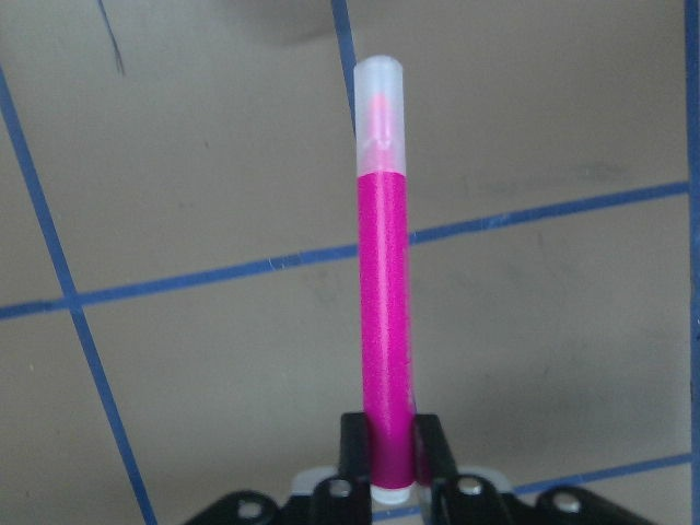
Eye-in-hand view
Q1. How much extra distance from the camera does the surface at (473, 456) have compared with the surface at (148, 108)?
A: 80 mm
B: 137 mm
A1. A

